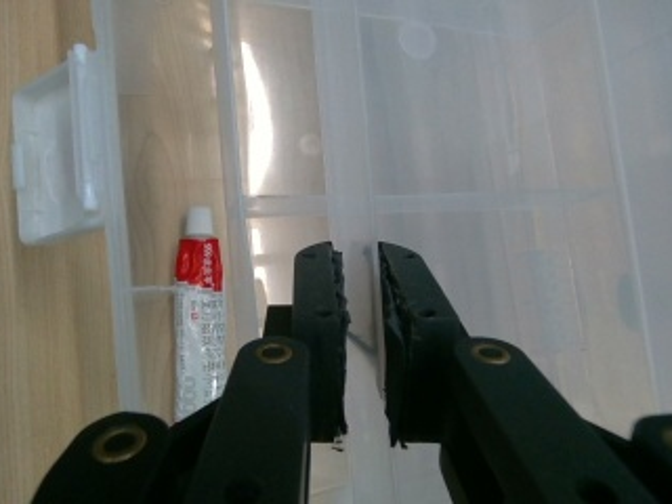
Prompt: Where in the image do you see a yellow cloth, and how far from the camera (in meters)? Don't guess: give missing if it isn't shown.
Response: missing

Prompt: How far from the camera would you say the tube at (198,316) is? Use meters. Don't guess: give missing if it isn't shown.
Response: about 0.240 m

